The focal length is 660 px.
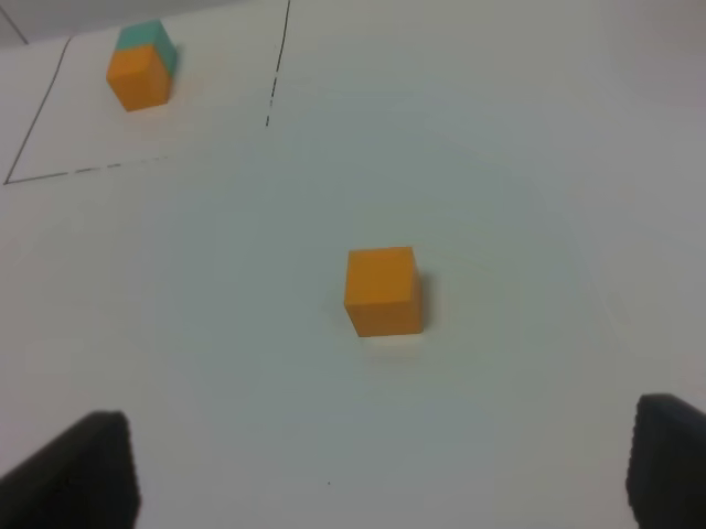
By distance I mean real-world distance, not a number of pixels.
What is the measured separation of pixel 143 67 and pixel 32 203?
0.15 m

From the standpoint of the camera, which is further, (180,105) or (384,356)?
(180,105)

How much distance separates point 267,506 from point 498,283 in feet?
0.62

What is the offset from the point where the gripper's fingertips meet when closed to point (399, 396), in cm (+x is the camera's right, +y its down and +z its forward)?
(2.4, 4.3, 26.6)

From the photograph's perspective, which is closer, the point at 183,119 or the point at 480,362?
the point at 480,362

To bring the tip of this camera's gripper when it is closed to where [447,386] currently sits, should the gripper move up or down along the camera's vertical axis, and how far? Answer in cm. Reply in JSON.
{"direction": "down", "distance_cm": 3.7}

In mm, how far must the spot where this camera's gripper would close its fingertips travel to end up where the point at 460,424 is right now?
258

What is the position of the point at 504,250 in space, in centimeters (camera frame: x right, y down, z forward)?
(9.9, -1.2, 42.9)

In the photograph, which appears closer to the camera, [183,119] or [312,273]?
[312,273]

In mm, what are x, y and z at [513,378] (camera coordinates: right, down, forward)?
(91, 62, 375)

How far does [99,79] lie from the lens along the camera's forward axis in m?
0.68

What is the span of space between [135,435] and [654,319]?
12.38 inches

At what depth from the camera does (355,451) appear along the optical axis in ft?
1.22

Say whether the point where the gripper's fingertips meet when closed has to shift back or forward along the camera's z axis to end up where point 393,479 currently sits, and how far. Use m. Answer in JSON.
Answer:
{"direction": "forward", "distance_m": 0.237}

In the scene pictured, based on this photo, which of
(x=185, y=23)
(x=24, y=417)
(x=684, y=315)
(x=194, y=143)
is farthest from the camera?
(x=185, y=23)

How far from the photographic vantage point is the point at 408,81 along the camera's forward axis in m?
0.56

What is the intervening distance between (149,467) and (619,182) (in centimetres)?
34.6

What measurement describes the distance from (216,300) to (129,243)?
107 mm

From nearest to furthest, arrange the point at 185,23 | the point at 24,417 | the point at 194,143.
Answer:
1. the point at 24,417
2. the point at 194,143
3. the point at 185,23

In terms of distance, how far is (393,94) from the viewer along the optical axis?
55.3 cm

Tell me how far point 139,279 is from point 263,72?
240 millimetres

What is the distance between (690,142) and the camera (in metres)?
0.45

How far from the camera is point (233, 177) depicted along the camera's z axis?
21.25 inches

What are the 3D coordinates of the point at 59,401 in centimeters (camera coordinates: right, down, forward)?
(-19.3, 8.8, 44.4)

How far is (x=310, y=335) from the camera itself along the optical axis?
0.43 metres

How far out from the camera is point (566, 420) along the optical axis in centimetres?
35.3

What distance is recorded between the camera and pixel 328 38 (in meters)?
0.63
